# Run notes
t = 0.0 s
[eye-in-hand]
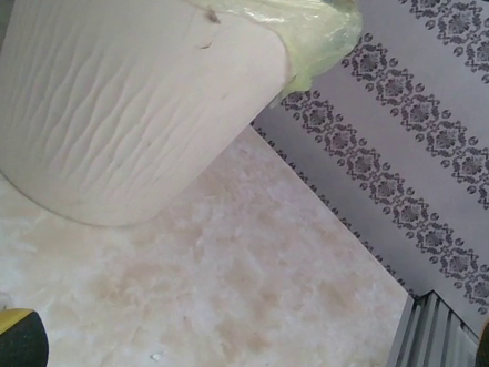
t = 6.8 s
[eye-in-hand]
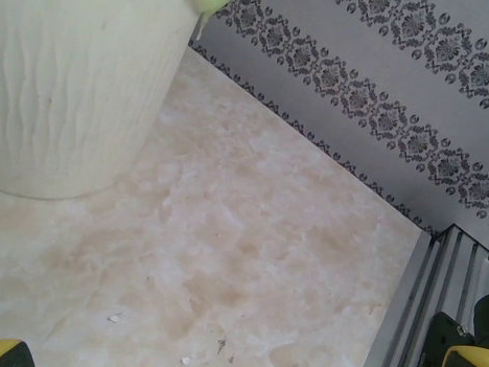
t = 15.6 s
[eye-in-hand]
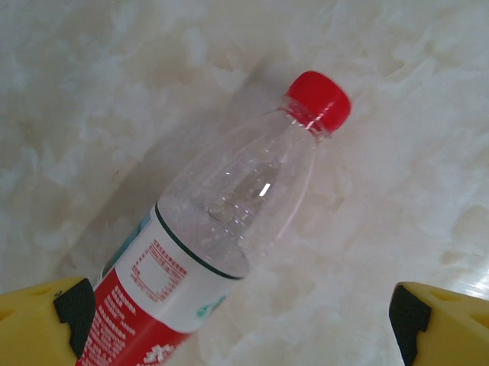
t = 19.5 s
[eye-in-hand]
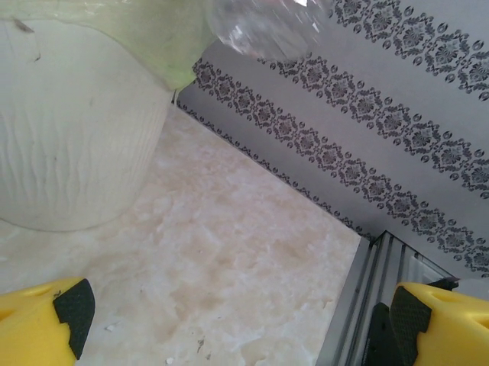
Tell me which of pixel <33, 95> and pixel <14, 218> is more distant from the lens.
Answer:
pixel <14, 218>
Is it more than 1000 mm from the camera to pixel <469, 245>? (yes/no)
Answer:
no
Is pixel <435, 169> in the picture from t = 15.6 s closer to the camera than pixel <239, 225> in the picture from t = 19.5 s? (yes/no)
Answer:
yes
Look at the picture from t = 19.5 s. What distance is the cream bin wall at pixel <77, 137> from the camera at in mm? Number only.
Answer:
283
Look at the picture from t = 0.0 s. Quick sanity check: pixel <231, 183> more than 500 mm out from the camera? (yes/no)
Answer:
yes
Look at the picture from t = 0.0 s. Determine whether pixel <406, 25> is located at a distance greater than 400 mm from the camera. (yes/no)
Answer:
yes
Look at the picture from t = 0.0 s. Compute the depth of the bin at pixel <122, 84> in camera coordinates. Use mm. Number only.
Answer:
317
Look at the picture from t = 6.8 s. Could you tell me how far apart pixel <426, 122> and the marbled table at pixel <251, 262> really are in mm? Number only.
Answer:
378
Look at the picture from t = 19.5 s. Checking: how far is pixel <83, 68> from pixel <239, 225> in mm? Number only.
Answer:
336
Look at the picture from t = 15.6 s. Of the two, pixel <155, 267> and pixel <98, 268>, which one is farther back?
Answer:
pixel <98, 268>
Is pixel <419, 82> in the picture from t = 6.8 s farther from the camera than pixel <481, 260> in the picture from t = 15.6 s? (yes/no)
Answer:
yes
